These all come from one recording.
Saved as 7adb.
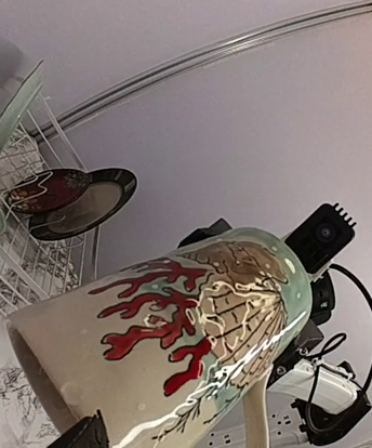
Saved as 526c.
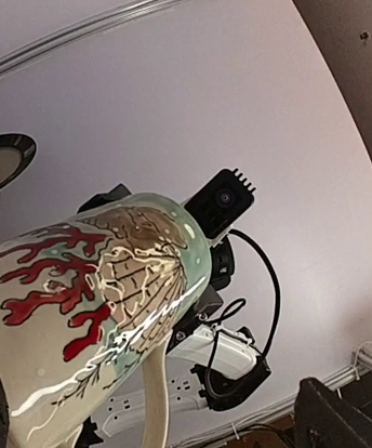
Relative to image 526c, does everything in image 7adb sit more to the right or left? right
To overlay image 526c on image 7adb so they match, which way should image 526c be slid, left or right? right
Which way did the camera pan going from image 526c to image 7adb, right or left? left
